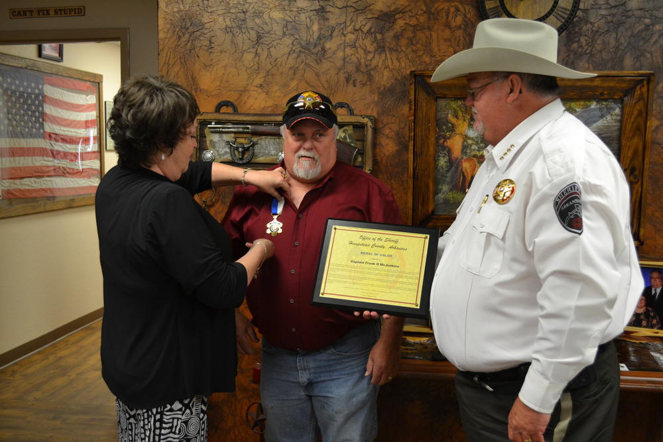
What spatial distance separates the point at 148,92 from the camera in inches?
61.3

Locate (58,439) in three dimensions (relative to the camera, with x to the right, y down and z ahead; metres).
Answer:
(-1.70, 1.36, 3.26)

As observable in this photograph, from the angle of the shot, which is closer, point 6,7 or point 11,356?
point 6,7

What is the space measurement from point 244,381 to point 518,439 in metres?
1.77

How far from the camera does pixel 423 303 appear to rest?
1.79m

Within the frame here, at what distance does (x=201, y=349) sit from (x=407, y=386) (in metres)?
1.48

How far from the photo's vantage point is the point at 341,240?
190 centimetres

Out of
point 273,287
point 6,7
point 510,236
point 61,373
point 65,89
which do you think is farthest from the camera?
point 65,89

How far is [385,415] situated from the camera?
283cm

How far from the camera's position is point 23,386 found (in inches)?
157

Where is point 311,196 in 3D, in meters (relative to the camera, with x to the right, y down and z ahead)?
(-0.08, -0.10, 2.04)

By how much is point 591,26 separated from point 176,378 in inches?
92.6

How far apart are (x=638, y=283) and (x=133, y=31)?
2.65 metres

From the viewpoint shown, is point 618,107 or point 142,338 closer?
point 142,338

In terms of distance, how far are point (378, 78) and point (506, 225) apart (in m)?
1.39

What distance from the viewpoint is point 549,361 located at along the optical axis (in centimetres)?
133

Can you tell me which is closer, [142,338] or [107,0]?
[142,338]

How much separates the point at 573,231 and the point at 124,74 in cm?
247

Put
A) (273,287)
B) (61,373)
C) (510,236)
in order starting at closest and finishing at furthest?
(510,236)
(273,287)
(61,373)

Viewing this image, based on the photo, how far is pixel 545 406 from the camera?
4.46 feet

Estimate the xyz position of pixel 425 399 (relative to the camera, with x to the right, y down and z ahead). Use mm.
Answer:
(505, 956, 2805)

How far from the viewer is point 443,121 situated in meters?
2.59

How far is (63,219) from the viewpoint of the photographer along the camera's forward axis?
505 centimetres
